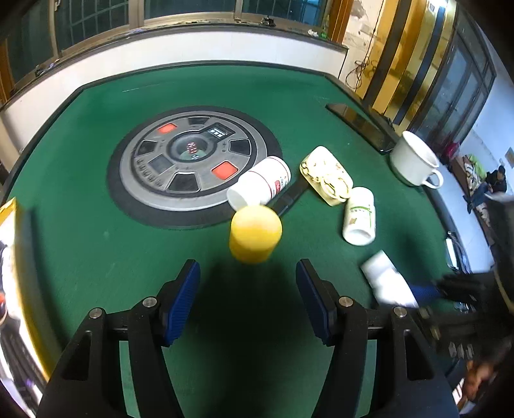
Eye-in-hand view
For this image, determine the depth of the yellow cap. I need it in m. Tell me briefly.
Approximately 0.145 m.
What size is the white cup at column 259, row 185 along its longest edge, in m? Answer in a sentence.
I'd put the white cup at column 259, row 185 at 0.065 m.
Find the true width of the white cup at column 259, row 185. I need it in m. Tell me briefly.
Around 0.033 m across.
How far off is the white cup at column 259, row 185 from whoever took this picture, in m? Tell me briefly.
Around 0.167 m.
